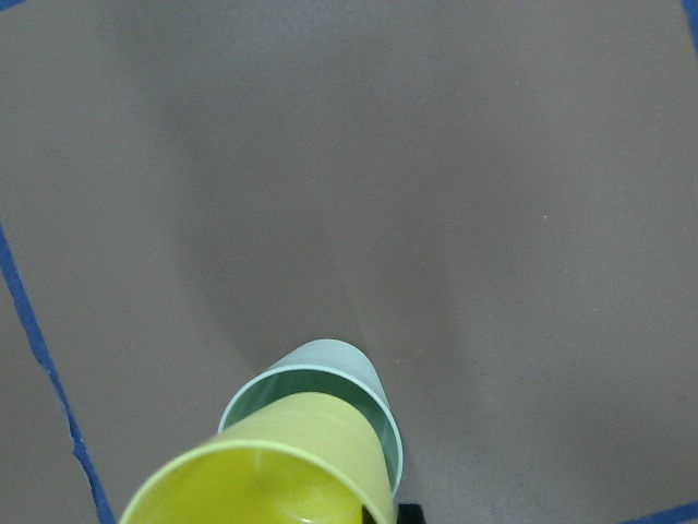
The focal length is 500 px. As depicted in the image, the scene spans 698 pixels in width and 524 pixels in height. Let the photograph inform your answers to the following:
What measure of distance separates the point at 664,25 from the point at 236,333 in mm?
287

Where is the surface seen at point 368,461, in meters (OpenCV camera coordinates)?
(0.006, 0.061, 0.153)

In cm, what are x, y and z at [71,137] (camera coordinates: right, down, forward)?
(-15.9, -7.0, 28.7)

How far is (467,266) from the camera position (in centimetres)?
28.2

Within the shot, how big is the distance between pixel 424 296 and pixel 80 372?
0.687 feet

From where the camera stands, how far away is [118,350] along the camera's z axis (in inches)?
11.71

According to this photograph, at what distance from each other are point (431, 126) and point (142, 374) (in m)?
0.220

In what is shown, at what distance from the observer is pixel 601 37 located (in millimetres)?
267

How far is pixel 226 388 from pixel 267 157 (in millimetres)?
136

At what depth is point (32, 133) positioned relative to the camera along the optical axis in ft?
0.945

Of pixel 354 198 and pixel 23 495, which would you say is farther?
pixel 23 495

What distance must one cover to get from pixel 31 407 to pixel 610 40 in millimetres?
392

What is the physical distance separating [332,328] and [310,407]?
0.126 meters

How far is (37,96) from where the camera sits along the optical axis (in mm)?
286

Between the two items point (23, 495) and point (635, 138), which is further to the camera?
point (23, 495)

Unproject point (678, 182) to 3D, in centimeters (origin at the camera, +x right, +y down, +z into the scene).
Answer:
(17.8, -4.2, 27.1)

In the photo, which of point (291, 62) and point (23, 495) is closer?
point (291, 62)

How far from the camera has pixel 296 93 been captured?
0.914 feet

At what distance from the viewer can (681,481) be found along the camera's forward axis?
0.287 metres

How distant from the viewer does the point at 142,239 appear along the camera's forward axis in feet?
0.953

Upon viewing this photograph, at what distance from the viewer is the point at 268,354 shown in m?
0.293
